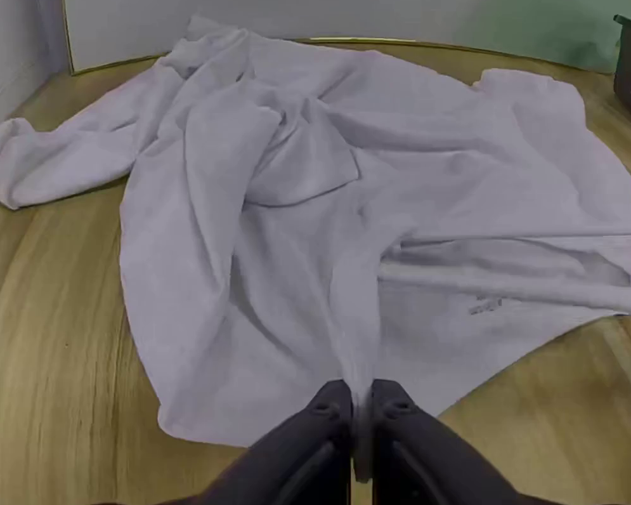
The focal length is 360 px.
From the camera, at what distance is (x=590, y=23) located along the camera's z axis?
527 millimetres

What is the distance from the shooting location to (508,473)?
0.112 m

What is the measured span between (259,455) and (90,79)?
523 mm

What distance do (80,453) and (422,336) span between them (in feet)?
0.516

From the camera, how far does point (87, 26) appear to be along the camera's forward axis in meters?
0.407

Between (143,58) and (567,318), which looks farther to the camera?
(143,58)

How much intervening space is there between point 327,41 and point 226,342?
503 mm

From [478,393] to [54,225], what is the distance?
27.5 cm

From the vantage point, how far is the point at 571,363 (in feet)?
0.471

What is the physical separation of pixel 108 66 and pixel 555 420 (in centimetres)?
63.9

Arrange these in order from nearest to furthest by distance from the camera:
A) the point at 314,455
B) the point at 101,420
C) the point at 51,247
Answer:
the point at 314,455, the point at 101,420, the point at 51,247

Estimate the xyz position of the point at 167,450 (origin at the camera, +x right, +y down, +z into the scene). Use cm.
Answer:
(-6.0, 7.8, 12.3)

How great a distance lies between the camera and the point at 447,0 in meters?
0.488

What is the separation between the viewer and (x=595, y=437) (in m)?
0.115

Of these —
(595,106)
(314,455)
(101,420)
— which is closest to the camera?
(314,455)

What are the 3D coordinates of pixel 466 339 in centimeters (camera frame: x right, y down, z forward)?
(6.9, 4.2, 15.5)

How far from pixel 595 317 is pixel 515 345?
0.193 feet

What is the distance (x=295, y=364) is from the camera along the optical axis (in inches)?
5.78

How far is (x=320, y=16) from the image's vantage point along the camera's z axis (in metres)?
0.483

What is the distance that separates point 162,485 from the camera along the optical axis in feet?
0.364

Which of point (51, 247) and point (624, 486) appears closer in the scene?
point (624, 486)

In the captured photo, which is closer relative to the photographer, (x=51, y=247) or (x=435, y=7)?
(x=51, y=247)

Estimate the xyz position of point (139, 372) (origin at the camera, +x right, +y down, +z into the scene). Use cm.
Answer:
(-8.1, 5.4, 14.8)
